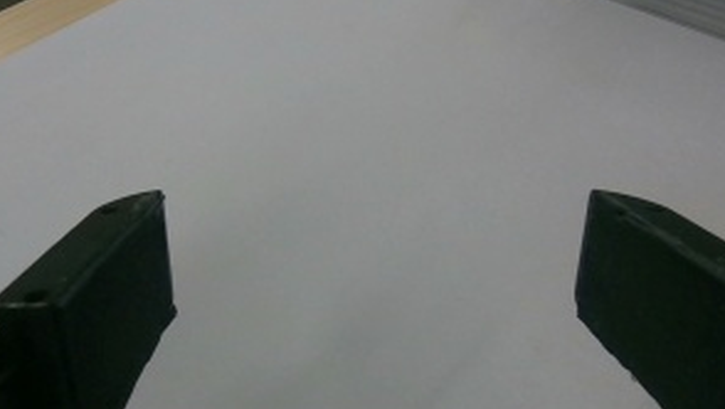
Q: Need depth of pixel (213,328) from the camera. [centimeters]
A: approximately 22 cm
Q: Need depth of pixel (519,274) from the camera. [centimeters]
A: approximately 23 cm
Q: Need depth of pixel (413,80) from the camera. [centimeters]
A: approximately 30 cm
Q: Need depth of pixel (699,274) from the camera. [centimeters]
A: approximately 7 cm
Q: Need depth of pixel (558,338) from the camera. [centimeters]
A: approximately 21 cm
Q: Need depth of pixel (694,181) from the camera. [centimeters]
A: approximately 26 cm
